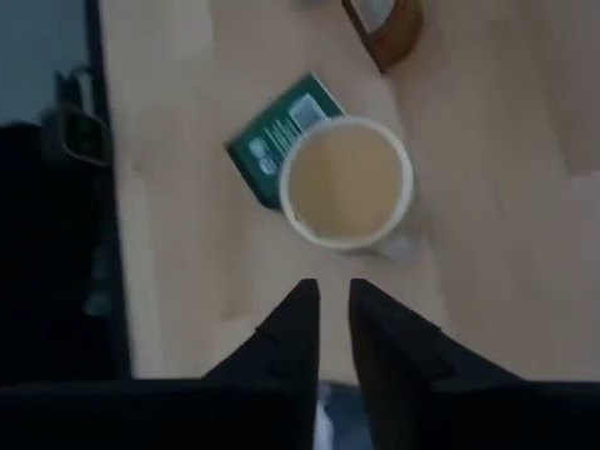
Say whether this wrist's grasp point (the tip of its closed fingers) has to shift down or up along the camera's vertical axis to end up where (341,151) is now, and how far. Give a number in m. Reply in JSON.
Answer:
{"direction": "up", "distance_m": 0.051}

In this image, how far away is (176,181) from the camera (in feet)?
1.103

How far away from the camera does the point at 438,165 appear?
26.6 centimetres

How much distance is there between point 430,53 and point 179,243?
0.234 metres

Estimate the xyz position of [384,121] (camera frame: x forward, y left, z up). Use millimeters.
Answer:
(283, -58, 72)

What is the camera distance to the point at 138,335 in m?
0.328

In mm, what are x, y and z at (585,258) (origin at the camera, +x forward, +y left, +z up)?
(231, -163, -19)

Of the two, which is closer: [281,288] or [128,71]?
[281,288]

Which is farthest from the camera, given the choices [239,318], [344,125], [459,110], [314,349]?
[239,318]

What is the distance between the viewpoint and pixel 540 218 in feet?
0.793

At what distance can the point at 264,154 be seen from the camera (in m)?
0.278

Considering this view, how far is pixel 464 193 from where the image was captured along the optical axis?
258mm

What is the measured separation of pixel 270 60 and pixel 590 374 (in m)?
0.298

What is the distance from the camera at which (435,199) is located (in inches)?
10.40

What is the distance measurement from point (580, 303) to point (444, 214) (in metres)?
0.089

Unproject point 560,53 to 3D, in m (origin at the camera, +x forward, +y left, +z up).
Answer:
(0.250, -0.161, 0.106)

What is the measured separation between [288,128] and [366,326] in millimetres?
211

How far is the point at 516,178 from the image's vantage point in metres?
0.249

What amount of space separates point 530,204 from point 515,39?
0.108 metres

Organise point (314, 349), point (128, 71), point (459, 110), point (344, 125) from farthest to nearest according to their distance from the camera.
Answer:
point (128, 71), point (459, 110), point (344, 125), point (314, 349)

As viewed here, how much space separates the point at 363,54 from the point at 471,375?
0.917 feet

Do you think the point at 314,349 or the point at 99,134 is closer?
the point at 314,349

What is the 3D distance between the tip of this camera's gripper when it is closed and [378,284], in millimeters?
167

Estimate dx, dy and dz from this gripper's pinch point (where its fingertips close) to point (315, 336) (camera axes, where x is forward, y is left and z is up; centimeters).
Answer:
(-3.5, 0.7, -0.1)

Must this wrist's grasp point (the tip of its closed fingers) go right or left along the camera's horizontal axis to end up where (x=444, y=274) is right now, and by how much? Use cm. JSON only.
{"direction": "right", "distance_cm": 8.1}

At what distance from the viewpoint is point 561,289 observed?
0.233 metres
